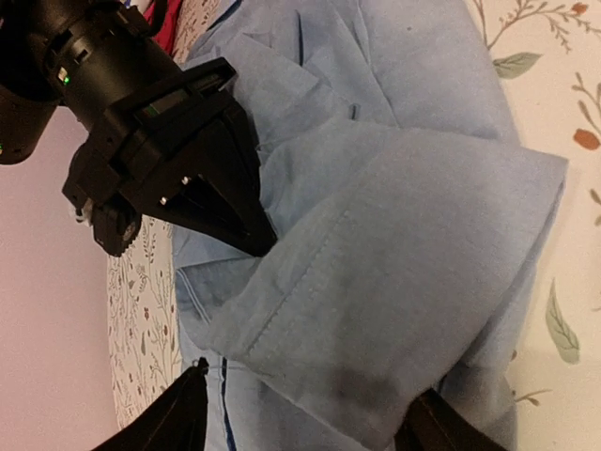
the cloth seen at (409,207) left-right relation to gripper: Right.
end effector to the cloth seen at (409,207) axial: 3.6 cm.
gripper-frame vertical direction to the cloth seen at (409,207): Up.
